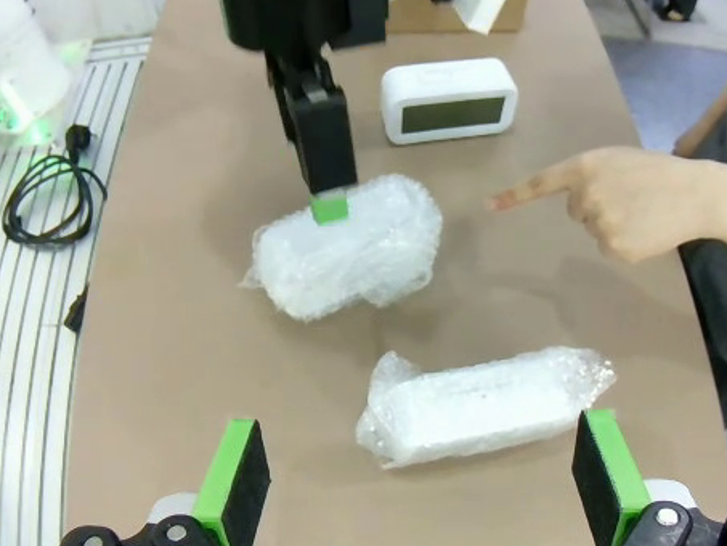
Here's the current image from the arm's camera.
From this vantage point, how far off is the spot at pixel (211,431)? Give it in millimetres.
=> 473 mm from the camera.
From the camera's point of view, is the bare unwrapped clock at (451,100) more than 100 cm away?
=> No
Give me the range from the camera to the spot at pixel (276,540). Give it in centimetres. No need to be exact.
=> Estimated at 43 cm.
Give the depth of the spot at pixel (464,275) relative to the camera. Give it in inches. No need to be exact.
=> It's roughly 21 in from the lens.
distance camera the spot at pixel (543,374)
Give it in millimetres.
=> Estimated at 411 mm.
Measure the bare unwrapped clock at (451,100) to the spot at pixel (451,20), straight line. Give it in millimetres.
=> 190 mm
